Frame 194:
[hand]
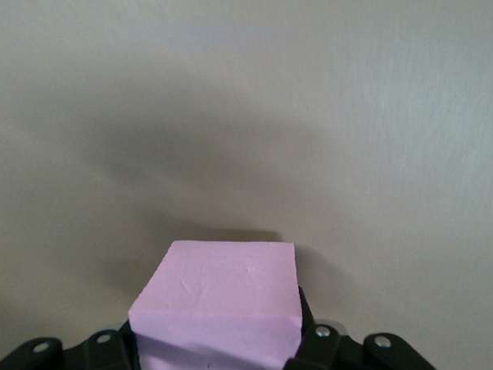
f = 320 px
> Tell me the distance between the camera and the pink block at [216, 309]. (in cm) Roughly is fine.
Estimated at 11 cm.
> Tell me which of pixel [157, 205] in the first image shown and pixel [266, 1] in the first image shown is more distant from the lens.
Pixel [157, 205] in the first image shown is further away.
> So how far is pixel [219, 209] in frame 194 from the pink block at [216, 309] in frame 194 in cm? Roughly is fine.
Straight line: 8 cm.
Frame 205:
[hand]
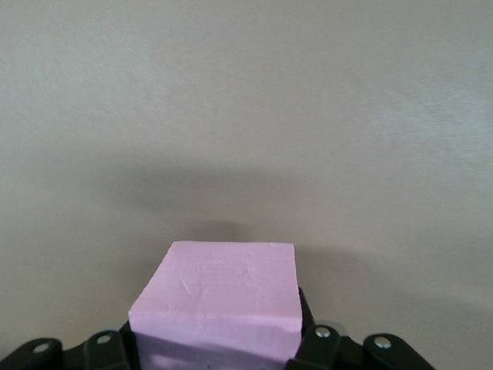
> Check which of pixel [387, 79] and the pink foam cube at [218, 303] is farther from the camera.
The farther one is pixel [387, 79].
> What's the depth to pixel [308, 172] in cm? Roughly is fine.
Pixel [308, 172] sits about 22 cm away.
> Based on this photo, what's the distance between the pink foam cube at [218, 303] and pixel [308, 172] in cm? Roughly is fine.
I get 13 cm.
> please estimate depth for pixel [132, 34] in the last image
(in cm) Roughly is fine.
About 24 cm from the camera.
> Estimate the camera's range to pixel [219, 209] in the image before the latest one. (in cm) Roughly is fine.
18 cm, roughly.
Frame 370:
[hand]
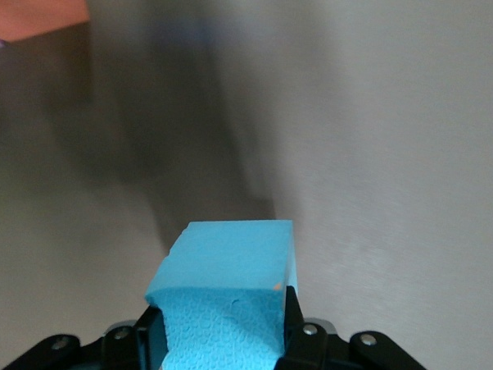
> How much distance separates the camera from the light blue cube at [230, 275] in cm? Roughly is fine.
12 cm, roughly.
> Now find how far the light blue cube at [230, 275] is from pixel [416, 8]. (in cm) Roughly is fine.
19 cm
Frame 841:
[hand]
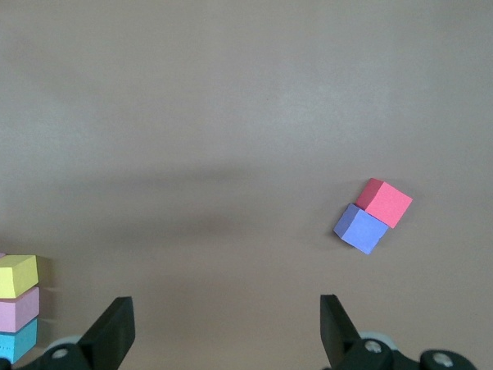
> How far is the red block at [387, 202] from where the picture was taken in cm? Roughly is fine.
The camera is 53 cm from the red block at [387, 202].
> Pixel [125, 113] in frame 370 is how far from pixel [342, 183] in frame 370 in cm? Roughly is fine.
Approximately 15 cm.
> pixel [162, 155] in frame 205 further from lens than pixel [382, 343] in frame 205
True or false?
true
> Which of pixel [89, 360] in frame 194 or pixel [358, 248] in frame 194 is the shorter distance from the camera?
That's pixel [89, 360] in frame 194.
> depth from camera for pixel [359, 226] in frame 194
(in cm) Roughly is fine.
Close to 17 cm.
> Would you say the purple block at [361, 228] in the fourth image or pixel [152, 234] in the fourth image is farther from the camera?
Pixel [152, 234] in the fourth image lies farther out.
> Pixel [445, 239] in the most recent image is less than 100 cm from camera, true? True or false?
true
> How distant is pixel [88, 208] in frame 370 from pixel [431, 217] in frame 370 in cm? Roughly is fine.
They're about 23 cm apart.
